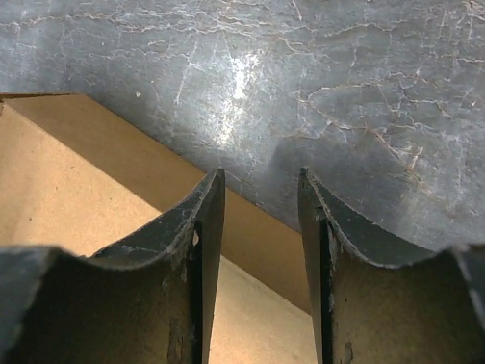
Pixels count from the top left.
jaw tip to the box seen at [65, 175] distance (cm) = 7.9
